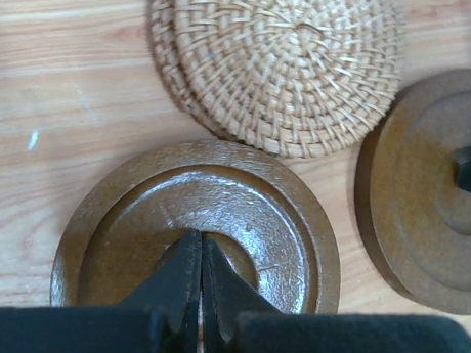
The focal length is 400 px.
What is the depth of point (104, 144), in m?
0.147
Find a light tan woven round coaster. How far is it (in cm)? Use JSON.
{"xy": [291, 33], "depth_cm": 15.1}
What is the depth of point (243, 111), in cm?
14.7
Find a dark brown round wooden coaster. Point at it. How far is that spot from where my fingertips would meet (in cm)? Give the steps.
Where the fingertips would meet: at (200, 244), depth: about 14.9 cm
Dark brown round wooden coaster: at (443, 245), depth: about 17.7 cm
Ahead = object depth - fingertip depth = 17.7 - 14.9 = 2.8 cm
Right of the fingertips: about 10.8 cm
Down from the fingertips: about 0.4 cm
Total distance = sqrt(ahead^2 + right^2 + down^2) = sqrt(2.8^2 + 10.8^2 + 0.4^2) = 11.2 cm
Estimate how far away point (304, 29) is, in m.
0.153
